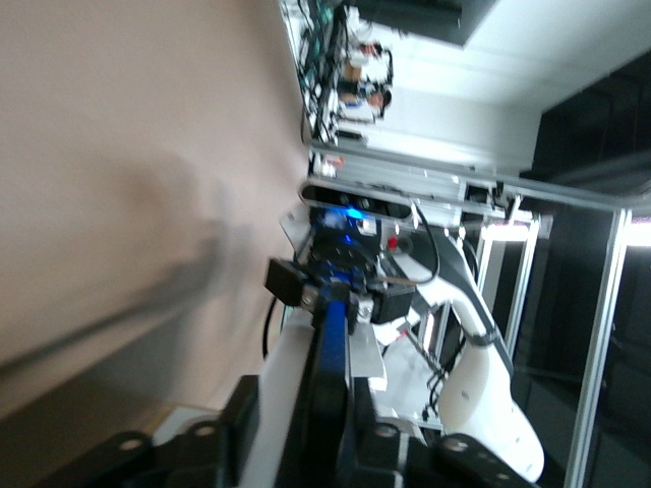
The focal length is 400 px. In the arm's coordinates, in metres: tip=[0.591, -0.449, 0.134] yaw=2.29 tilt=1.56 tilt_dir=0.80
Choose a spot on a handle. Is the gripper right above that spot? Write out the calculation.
Handle: at (328, 336)
Where the gripper would land: left of the image
Offset right in the image ≈ 0.025 m
Offset up in the image ≈ -0.005 m
Image right, in the arm's axes = (cos(yaw), sin(yaw)) = (cos(2.29), sin(2.29)) = (-0.659, 0.752)
Image up, in the arm's axes = (-sin(yaw), cos(yaw)) = (-0.752, -0.659)
Move = offset right · image right + offset up · image up = 0.025 · (-0.659, 0.752) + (-0.005) · (-0.752, -0.659) = (-0.013, 0.022) m
Goal = tip + move = (0.591, -0.449) + (-0.013, 0.022) = (0.578, -0.427) m
Distance to move = √((-0.013)² + 0.022²) = 0.026 m
Lined up (within 0.02 m)? 0.026 ≥ 0.02, so no
